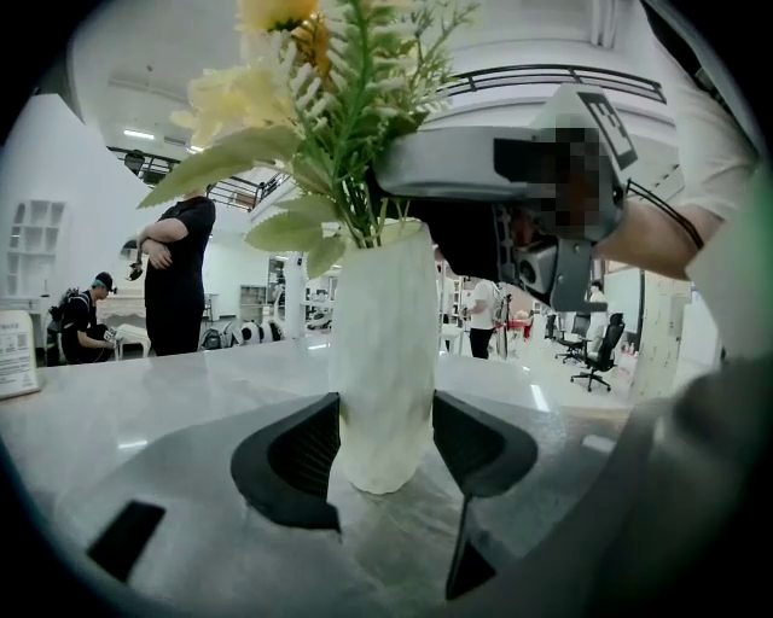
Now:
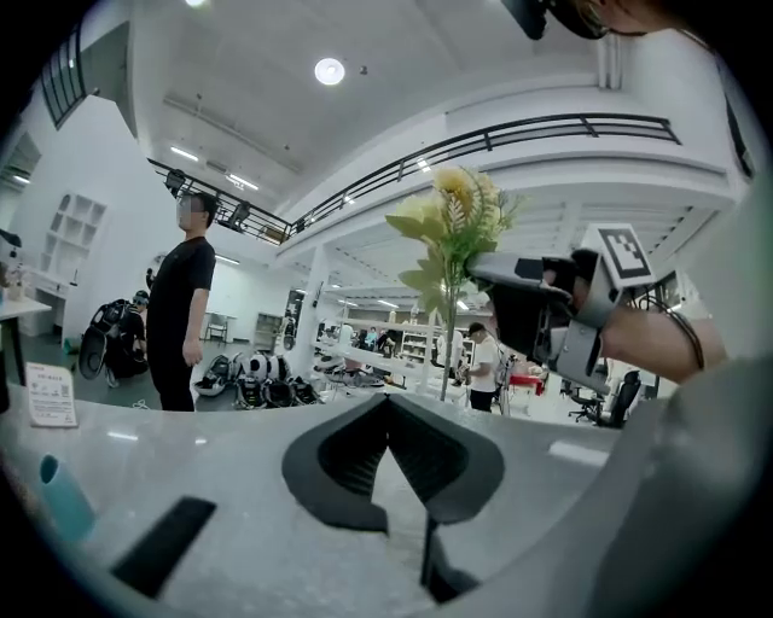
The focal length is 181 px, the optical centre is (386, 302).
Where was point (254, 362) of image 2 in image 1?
[245, 331]
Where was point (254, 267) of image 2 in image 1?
[228, 238]
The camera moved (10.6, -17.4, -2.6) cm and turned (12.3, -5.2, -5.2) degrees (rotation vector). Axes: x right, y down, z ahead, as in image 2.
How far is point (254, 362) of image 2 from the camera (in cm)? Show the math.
Match in image 1: (245, 331)
Lens distortion: too large to triangulate
Depth ≈ 230.9 cm
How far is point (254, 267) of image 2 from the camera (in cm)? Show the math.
Match in image 1: (228, 238)
Lens distortion: too large to triangulate
Depth ≈ 472.6 cm
